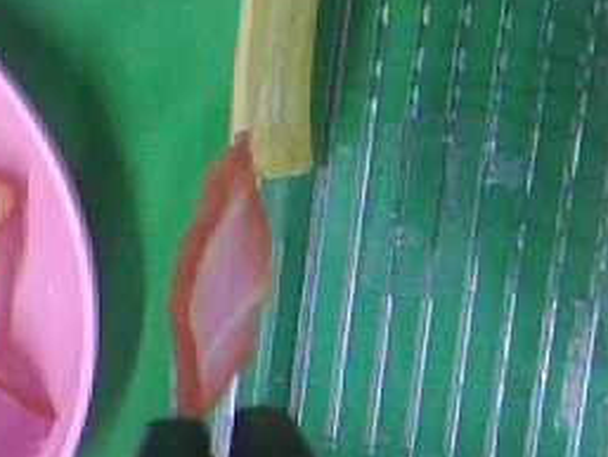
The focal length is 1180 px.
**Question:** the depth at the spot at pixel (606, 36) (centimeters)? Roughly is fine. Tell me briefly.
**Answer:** Depth: 33 cm.

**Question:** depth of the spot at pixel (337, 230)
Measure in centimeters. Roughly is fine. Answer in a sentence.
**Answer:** I'd estimate 34 cm.

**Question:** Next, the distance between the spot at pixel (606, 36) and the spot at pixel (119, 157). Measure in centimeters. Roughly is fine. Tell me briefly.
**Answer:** About 14 cm.

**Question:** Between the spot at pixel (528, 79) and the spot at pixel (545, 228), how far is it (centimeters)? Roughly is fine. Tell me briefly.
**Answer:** Roughly 4 cm.

